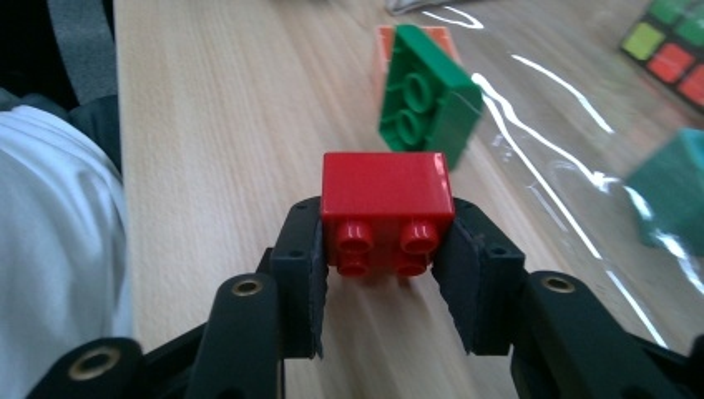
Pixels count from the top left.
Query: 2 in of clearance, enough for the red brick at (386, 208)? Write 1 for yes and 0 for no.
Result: 1
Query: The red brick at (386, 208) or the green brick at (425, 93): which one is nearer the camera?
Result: The red brick.
